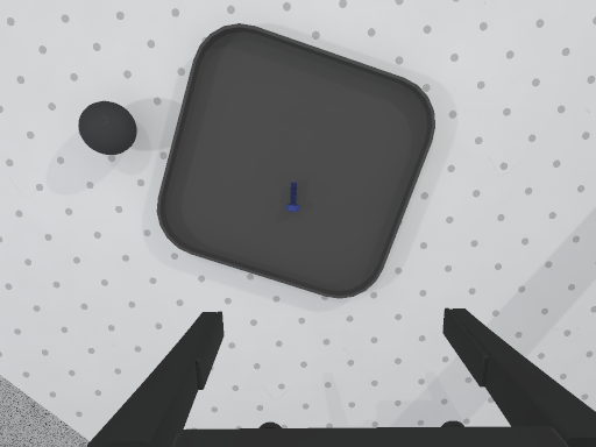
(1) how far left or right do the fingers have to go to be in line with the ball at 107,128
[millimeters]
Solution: 161 millimeters to the left, roughly.
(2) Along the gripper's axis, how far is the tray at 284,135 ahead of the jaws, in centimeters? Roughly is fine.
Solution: Roughly 21 centimeters ahead of the tips.
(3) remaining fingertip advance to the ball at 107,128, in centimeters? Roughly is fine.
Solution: 17 centimeters ahead.
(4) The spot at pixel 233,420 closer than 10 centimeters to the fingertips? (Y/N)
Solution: N
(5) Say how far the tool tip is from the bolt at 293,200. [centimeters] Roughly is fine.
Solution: roughly 20 centimeters
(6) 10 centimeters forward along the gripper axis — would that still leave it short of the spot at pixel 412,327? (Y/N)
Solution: Y
